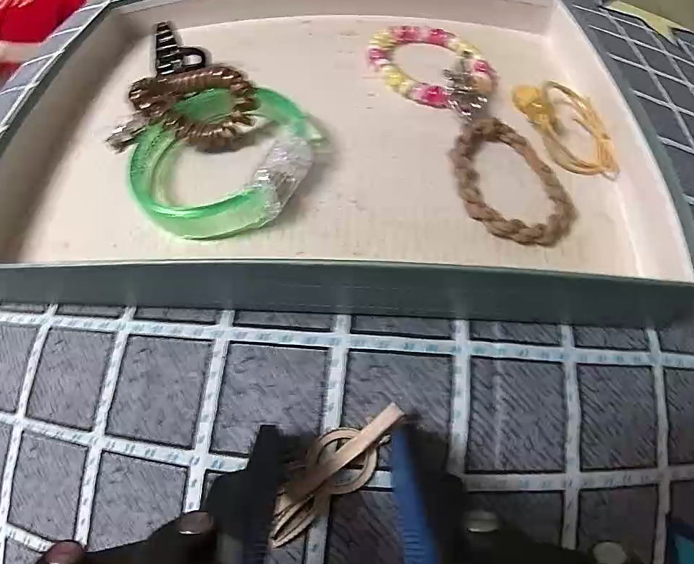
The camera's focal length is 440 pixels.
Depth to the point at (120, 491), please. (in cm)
That's 11.9 cm.
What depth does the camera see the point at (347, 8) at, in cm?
Roughly 24.1 cm from the viewpoint.
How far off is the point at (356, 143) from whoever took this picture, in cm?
Depth: 18.1 cm.
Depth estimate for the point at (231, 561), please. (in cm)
Depth: 6.6 cm.
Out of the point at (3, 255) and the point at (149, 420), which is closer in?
Closer: the point at (149, 420)
